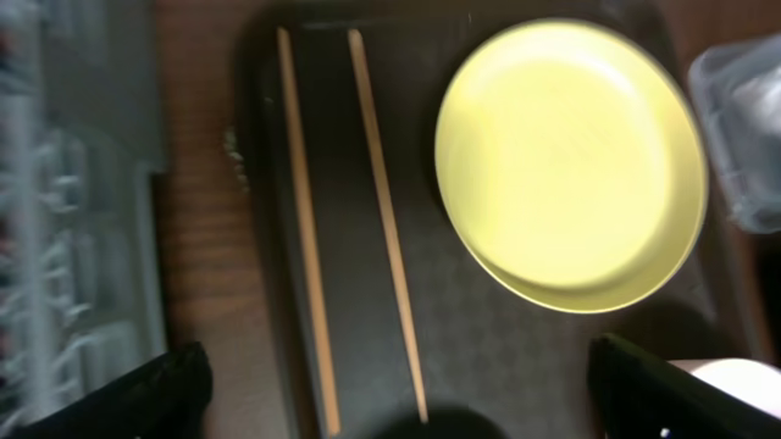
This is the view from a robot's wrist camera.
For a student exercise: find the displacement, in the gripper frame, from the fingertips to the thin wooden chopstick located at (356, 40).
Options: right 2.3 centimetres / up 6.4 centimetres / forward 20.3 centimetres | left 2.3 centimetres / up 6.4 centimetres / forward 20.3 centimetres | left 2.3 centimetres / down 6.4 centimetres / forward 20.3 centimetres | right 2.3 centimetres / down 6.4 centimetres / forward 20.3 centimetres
left 2.3 centimetres / up 6.4 centimetres / forward 20.3 centimetres

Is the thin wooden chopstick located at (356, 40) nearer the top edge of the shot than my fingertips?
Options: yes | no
yes

